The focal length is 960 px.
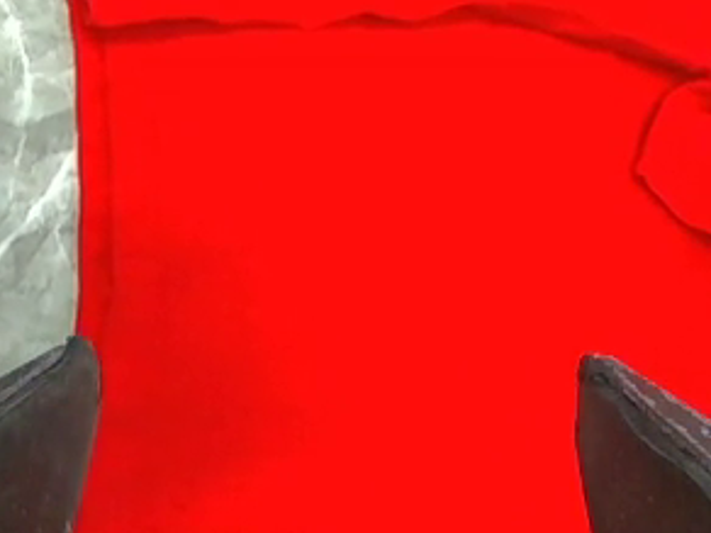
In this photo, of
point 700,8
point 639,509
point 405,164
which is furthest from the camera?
point 700,8

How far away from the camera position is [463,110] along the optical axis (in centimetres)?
42.6

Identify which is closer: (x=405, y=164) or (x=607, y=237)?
(x=405, y=164)

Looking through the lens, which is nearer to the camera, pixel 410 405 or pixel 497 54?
pixel 410 405

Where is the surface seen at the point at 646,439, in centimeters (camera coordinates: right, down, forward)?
(3.4, 2.0, 11.2)

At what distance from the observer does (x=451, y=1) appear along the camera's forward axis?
0.43 m

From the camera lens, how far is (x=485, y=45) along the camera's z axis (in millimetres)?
445

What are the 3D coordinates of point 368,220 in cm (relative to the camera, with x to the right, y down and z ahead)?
(0.6, -1.8, 38.2)

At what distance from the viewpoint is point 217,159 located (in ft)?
1.16

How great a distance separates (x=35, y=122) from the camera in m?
0.32

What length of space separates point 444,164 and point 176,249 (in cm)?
13.2

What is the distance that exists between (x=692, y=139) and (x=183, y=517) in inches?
13.49

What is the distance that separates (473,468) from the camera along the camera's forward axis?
1.232 feet

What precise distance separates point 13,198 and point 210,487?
11.5 centimetres

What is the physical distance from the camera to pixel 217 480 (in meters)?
0.32

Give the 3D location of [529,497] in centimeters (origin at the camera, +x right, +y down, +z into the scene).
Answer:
(7.1, 9.4, 38.5)

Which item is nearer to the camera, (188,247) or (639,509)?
(639,509)

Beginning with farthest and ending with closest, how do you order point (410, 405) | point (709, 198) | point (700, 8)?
point (700, 8) → point (709, 198) → point (410, 405)

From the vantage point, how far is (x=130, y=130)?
0.34 m

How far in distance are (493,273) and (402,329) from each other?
0.06 metres

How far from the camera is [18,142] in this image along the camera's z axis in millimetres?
317

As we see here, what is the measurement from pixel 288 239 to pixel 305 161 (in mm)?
34

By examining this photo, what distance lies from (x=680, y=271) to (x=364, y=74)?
0.19 meters
